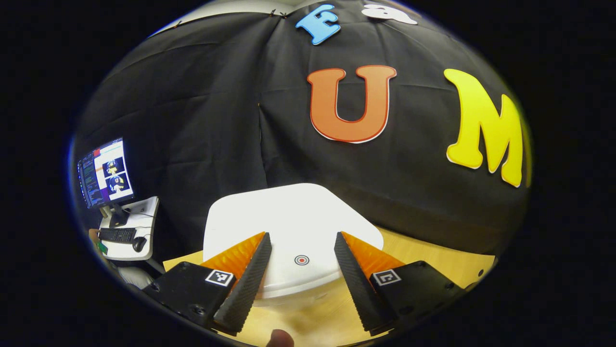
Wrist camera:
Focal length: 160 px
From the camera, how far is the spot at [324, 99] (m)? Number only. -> 0.455
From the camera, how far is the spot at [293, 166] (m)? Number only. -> 0.651
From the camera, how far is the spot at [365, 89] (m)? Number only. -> 0.361
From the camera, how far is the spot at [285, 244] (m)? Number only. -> 0.153
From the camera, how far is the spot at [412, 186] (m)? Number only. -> 0.353
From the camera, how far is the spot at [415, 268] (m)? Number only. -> 0.064
